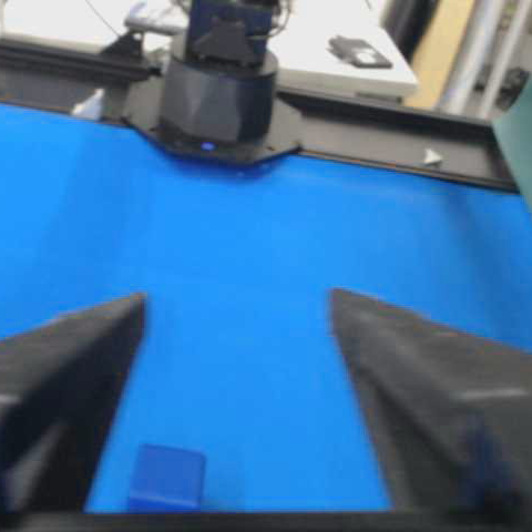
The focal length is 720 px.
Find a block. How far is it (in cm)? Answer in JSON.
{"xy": [165, 480], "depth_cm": 38.0}
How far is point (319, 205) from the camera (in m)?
0.728
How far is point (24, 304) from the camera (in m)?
0.545
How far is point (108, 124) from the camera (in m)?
0.784
